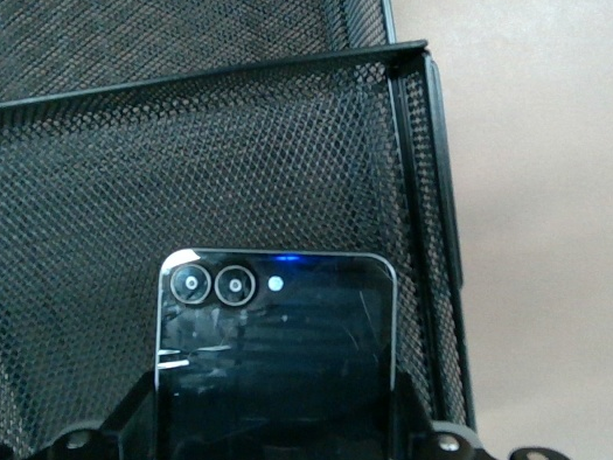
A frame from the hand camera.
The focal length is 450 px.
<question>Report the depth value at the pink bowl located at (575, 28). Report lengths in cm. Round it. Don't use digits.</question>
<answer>not in view</answer>
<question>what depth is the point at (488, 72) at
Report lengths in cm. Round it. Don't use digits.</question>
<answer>twenty-nine centimetres</answer>
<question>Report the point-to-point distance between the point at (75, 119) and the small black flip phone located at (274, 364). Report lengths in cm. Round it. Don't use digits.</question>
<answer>ten centimetres</answer>
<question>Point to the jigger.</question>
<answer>no jigger in view</answer>
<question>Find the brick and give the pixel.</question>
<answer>brick not found</answer>
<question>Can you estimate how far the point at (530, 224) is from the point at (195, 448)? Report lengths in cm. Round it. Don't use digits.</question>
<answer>twenty-seven centimetres</answer>
